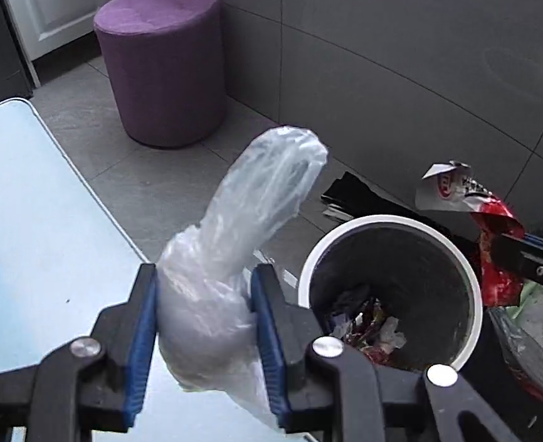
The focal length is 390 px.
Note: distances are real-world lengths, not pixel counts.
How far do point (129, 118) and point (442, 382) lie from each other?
3.169 ft

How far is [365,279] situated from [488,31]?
0.451 m

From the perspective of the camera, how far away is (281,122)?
1014 mm

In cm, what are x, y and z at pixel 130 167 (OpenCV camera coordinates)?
(-35.4, -13.3, 92.1)

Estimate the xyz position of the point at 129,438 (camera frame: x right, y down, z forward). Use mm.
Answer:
(-73, 125, 181)

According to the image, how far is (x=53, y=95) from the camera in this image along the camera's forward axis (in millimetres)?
1108

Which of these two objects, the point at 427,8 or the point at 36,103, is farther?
the point at 36,103

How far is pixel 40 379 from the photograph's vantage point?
63mm

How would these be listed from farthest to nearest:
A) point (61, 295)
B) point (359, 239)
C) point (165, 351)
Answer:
point (359, 239)
point (61, 295)
point (165, 351)

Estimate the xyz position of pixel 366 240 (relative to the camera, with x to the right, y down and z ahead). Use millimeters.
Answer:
(136, 29, 539)

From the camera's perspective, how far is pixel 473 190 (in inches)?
8.28

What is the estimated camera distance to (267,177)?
0.116 metres

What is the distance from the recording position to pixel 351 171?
939 millimetres

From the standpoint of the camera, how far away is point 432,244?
512mm

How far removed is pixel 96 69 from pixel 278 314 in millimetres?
1385

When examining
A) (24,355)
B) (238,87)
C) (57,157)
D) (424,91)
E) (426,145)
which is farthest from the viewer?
(238,87)

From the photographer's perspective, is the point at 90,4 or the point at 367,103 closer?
the point at 367,103

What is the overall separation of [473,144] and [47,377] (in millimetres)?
752

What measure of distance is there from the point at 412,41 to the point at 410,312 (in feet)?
1.516

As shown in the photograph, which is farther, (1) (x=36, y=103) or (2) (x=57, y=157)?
(1) (x=36, y=103)

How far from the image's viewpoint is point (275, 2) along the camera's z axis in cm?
75.2

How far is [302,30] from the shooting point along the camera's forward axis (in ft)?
2.498

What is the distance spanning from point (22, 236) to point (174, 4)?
2.418 feet
